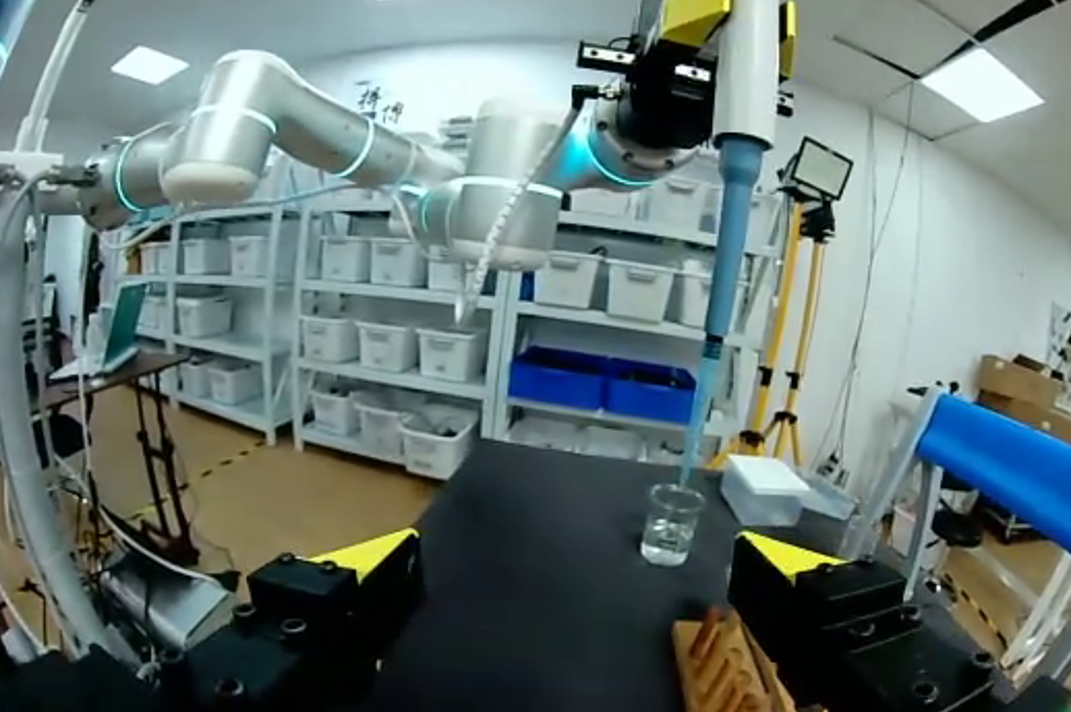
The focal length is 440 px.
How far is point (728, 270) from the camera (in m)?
0.158
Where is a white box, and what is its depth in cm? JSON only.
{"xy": [564, 282], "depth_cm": 180.8}
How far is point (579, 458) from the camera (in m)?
0.781
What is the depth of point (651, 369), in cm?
233.1
